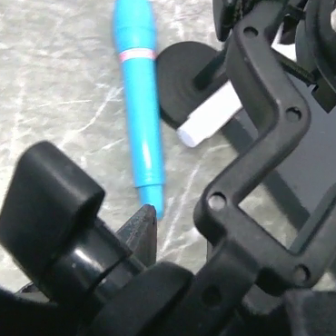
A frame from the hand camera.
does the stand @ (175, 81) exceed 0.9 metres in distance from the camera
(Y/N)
N

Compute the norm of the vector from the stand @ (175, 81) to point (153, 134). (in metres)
0.072 metres

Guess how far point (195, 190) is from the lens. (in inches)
17.4 inches

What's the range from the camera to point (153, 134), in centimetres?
40.6 centimetres

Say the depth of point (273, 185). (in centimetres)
44.0 centimetres

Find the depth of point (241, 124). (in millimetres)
410 millimetres

